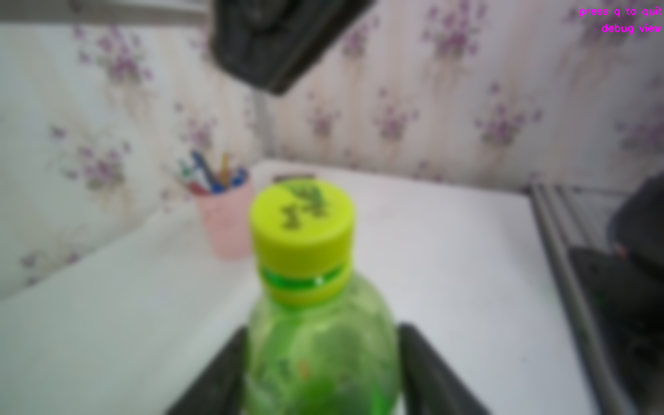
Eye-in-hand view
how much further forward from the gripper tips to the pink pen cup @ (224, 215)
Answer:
Looks like 23.8 cm.
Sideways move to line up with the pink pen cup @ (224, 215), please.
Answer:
For the pink pen cup @ (224, 215): 15.2 cm left.
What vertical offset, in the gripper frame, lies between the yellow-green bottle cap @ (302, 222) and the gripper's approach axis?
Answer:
Estimate: 5.5 cm up.
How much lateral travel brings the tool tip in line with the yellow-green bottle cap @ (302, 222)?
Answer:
Best guess: 0.7 cm left.
